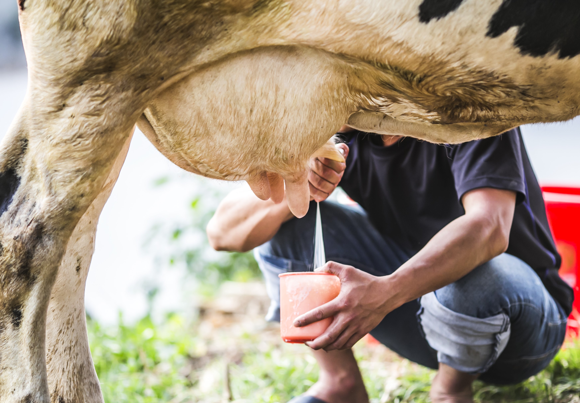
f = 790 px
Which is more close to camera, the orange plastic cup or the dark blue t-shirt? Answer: The orange plastic cup.
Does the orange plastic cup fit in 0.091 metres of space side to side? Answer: No.
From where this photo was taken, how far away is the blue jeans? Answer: 1.52 metres.
